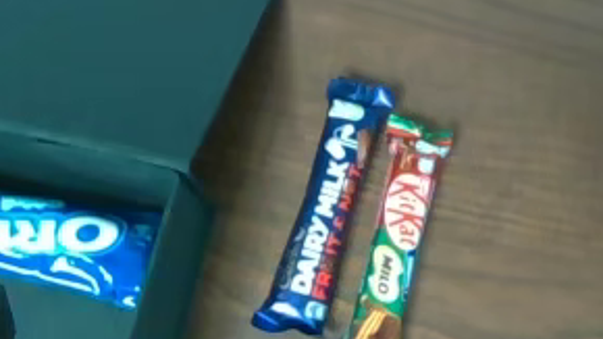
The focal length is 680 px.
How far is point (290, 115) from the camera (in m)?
0.410
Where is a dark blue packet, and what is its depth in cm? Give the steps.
Pixel: (298, 304)
Edges: (286, 329), (366, 84)
Span in the image = sqrt((366 - 286)**2 + (329 - 84)**2) = 258 px
True span ~ 14.2 cm
Distance = focal length * true span / span in the image = 680 * 14.2 / 258 = 37.4 cm
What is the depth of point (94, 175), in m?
0.346
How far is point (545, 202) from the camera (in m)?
0.385
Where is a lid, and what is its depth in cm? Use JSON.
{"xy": [71, 38], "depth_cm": 37.3}
